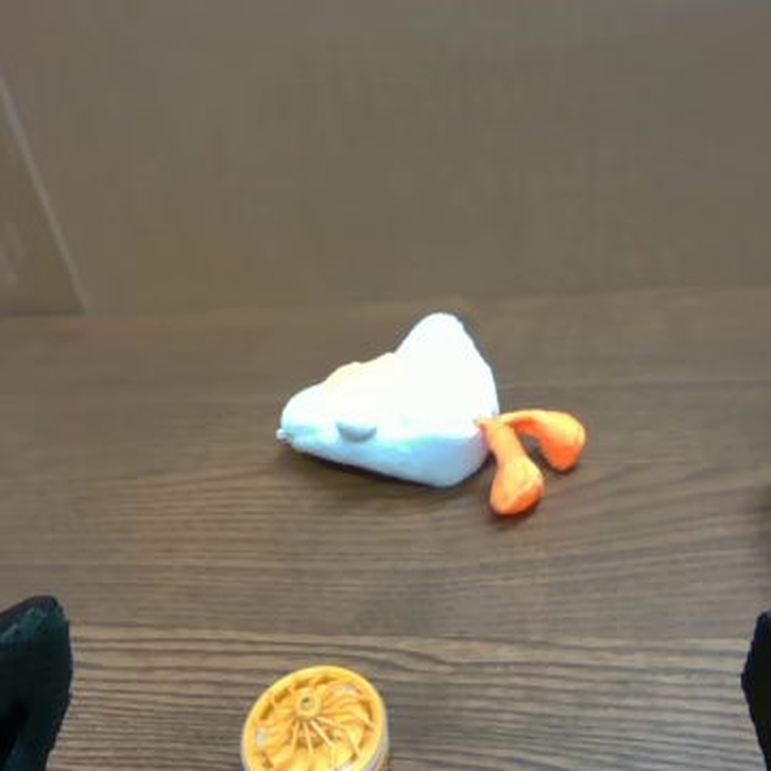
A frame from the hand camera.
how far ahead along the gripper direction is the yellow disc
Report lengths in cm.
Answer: Around 9.9 cm.
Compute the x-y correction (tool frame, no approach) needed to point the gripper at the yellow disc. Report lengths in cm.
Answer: Left 3.4 cm, then down 14.1 cm.
